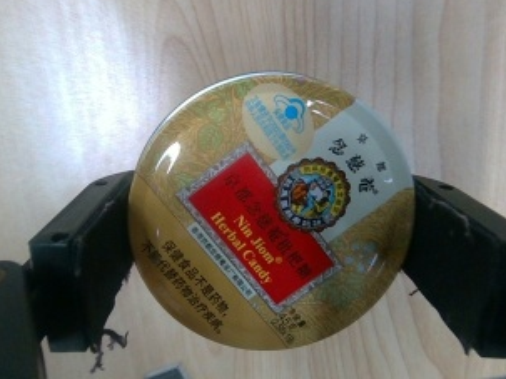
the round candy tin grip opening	67 mm
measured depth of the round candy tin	83 mm
